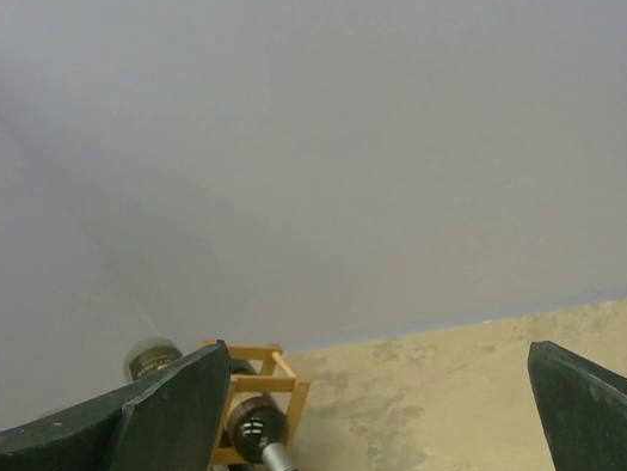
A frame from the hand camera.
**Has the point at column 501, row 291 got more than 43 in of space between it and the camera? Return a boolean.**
false

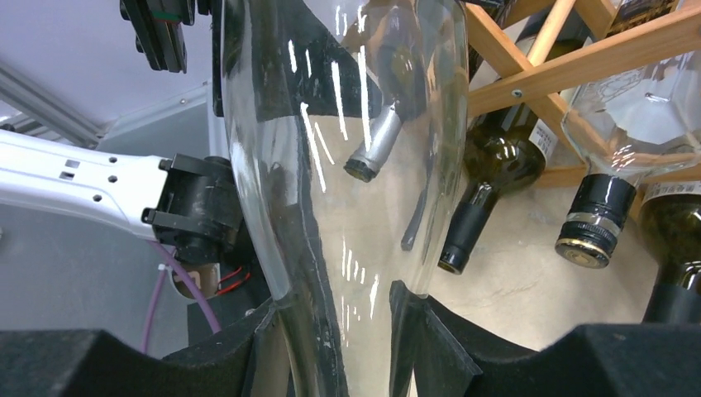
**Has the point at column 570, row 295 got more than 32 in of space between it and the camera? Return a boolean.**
false

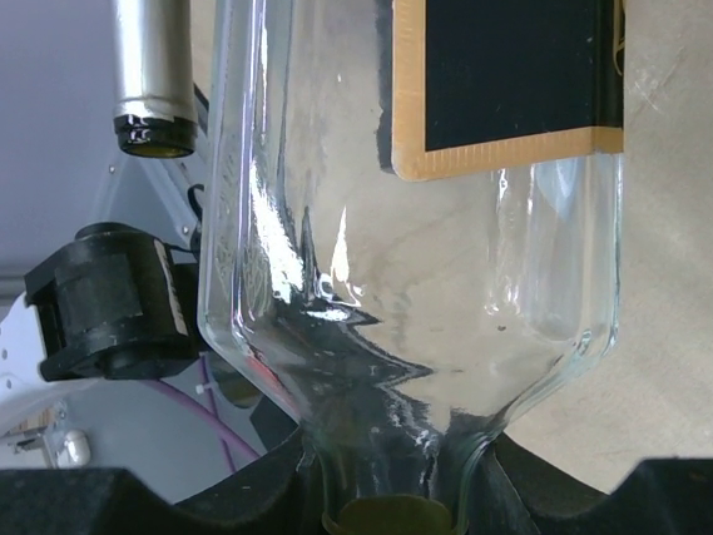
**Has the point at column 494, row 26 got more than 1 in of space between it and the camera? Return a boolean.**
true

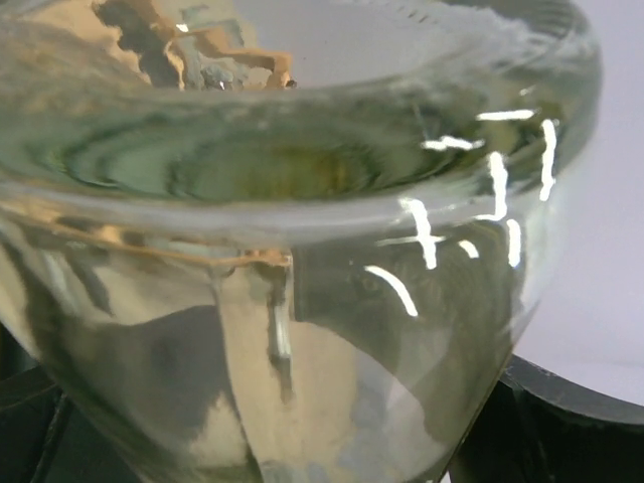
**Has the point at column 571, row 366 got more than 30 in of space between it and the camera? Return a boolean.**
true

